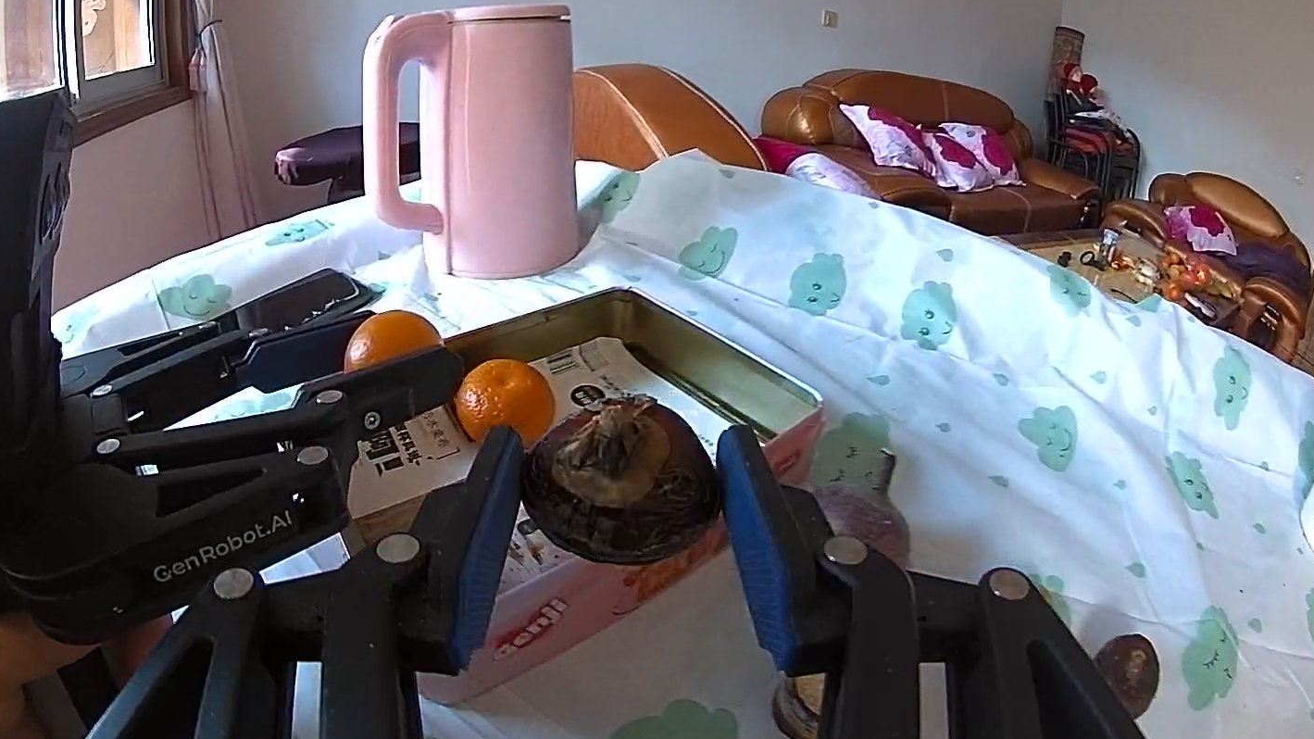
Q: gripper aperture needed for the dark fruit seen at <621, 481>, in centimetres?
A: That'd be about 3.7 centimetres.
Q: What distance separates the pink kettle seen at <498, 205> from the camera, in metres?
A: Looks like 0.431 metres.
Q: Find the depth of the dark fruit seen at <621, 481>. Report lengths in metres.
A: That's 0.106 metres.
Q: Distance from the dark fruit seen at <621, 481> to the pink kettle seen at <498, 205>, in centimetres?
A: It's about 35.4 centimetres.
